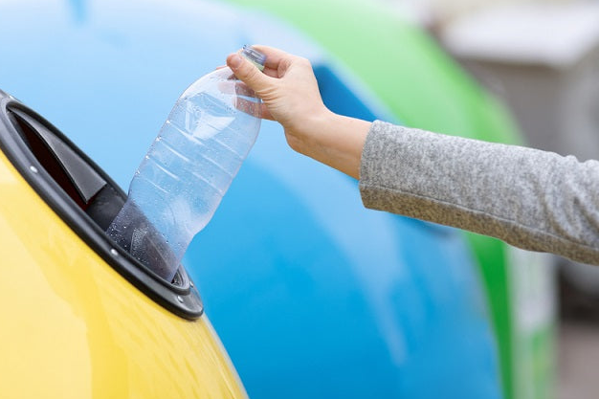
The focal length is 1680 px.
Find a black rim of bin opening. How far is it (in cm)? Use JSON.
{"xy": [76, 192], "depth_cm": 178.8}
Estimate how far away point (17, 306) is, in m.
1.559
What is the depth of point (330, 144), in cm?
175.6
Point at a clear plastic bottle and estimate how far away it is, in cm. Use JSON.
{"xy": [188, 169], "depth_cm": 180.8}
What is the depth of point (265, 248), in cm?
217.9
